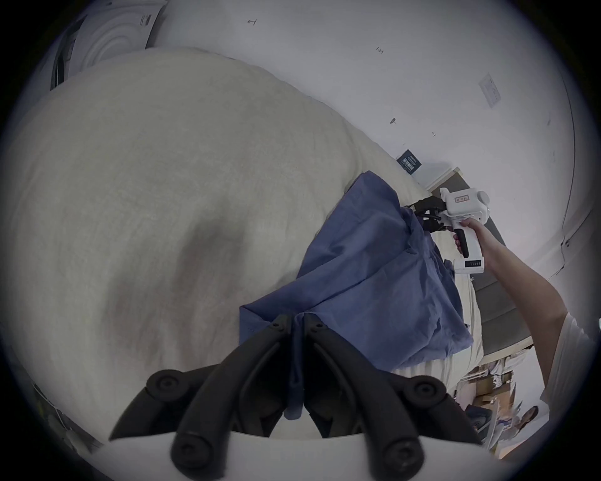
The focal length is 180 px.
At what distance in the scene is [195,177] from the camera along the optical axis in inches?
5.69

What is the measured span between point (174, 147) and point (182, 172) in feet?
0.142

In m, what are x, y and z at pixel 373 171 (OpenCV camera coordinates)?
(0.198, -0.190, 0.433)

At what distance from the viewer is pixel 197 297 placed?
4.15 inches

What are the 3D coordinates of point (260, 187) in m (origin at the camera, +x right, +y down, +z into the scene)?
(-0.043, -0.058, 0.183)

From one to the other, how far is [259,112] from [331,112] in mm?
540

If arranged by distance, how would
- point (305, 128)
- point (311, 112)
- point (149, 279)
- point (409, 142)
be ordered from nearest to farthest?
1. point (149, 279)
2. point (305, 128)
3. point (311, 112)
4. point (409, 142)

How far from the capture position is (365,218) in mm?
256

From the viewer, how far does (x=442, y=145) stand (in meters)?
0.832

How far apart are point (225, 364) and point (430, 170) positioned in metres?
1.479

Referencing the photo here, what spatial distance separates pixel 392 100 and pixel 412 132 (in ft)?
0.839

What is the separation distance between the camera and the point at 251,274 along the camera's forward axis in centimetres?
13.5

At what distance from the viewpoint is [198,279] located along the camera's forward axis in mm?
111

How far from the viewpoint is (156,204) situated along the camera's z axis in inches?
4.46

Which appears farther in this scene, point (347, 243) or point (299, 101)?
point (299, 101)

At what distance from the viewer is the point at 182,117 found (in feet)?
0.555

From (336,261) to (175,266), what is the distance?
14.9 cm

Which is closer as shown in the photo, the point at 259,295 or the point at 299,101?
the point at 259,295

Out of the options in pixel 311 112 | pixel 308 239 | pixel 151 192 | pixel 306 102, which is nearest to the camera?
pixel 151 192

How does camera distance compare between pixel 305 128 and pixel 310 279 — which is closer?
pixel 310 279

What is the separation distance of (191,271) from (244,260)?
0.043 meters

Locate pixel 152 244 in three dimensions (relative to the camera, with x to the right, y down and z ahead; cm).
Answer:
(-10.9, 0.2, 10.1)

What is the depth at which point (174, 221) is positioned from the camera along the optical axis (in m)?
0.118
